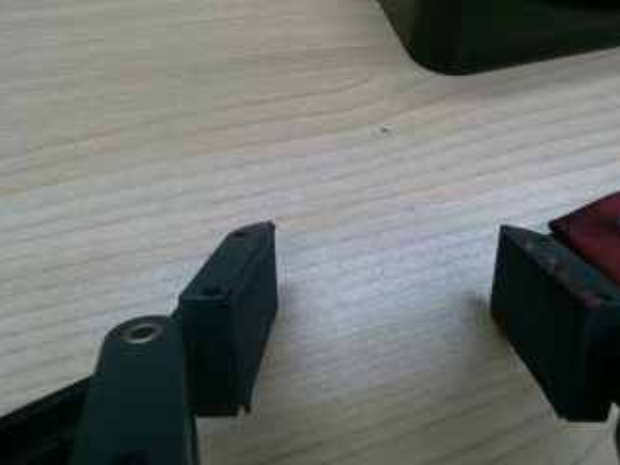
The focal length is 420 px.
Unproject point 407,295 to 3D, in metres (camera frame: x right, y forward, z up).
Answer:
(0.026, 0.108, -0.016)

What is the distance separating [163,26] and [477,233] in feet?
0.47

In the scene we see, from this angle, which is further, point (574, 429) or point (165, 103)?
point (165, 103)

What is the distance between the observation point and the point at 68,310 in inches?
4.39

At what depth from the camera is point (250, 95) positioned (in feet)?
0.49

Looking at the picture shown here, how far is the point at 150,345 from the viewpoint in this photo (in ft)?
0.21

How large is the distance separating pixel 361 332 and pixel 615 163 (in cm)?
9.7

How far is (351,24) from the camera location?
0.17 metres

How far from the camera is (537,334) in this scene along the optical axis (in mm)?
74

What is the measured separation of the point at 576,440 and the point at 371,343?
5.0 centimetres

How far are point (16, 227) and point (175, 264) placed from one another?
0.159 feet

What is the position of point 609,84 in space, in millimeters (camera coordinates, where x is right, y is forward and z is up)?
(107, 141, 53)

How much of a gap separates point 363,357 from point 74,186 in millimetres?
99

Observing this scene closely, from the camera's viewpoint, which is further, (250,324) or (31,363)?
(31,363)

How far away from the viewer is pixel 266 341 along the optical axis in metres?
0.10

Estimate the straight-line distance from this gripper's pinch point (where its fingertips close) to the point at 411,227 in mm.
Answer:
14

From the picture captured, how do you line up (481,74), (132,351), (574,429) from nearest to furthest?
(132,351), (574,429), (481,74)

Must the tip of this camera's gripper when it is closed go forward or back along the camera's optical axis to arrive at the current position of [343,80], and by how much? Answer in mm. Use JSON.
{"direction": "forward", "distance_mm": 37}

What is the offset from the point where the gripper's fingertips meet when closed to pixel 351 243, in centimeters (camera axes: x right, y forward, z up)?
(-0.7, 0.4, 0.5)

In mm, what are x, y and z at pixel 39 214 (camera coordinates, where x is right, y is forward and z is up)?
(-77, 127, 5)

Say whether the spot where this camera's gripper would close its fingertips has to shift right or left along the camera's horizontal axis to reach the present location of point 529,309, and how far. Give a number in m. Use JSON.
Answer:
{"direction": "right", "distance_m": 0.023}

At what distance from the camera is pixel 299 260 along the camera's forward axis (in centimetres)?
11.5

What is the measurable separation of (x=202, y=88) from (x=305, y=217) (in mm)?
66

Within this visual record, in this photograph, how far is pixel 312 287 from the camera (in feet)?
0.36

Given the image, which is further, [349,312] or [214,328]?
[349,312]

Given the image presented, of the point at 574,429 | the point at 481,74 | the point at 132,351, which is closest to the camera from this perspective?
the point at 132,351

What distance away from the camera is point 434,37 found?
0.458ft
